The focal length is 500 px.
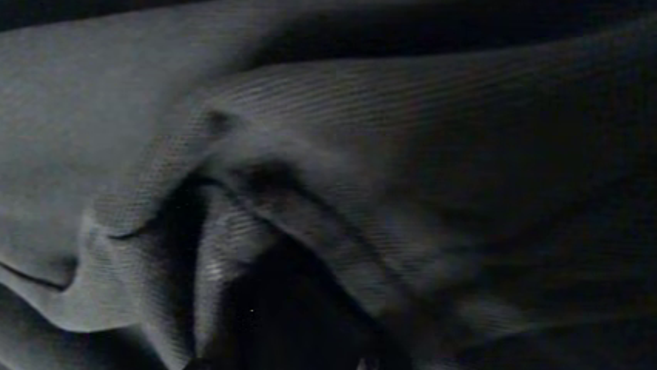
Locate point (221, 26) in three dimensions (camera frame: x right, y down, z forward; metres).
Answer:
(-0.022, -0.032, 0.103)

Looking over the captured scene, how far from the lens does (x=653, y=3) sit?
0.081 meters

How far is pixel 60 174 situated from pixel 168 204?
5.4cm

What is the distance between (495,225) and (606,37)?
0.110 ft

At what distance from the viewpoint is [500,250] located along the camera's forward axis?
3.62 inches

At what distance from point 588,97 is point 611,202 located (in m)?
0.018

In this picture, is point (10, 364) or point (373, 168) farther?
point (10, 364)

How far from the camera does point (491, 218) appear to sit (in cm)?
9.0

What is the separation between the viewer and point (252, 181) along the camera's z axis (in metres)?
0.101

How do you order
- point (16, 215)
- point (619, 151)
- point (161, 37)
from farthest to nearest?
point (16, 215) → point (161, 37) → point (619, 151)

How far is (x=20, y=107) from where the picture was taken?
0.127 metres

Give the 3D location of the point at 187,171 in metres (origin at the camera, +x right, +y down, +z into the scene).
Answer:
(-0.028, -0.003, 0.097)

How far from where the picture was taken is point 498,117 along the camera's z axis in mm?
84

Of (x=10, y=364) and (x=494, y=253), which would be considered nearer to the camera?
(x=494, y=253)

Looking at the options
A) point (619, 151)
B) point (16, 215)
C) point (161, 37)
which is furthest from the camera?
point (16, 215)

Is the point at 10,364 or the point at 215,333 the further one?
the point at 10,364

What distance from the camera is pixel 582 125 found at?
0.082 metres

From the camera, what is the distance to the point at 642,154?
0.269ft

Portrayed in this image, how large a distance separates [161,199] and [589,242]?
0.078 meters

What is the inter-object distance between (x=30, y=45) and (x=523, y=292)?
127 millimetres

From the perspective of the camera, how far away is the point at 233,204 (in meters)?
0.100

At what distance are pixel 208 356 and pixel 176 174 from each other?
0.038 metres

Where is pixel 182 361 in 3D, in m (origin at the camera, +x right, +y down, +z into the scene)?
(-0.032, 0.039, 0.105)
